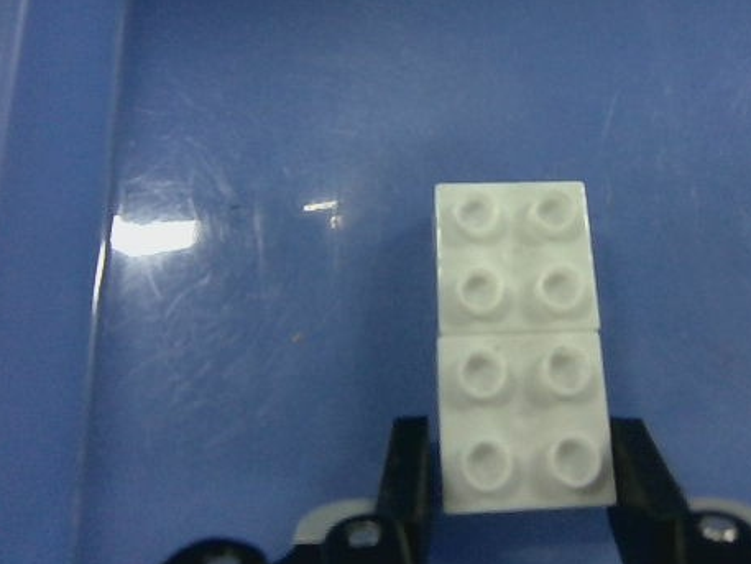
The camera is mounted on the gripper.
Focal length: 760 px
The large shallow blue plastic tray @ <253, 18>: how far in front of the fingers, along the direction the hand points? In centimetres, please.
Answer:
I'd say 4.9 centimetres.
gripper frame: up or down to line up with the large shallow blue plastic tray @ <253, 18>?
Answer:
Move the gripper up.
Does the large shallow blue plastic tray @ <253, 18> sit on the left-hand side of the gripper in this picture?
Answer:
yes
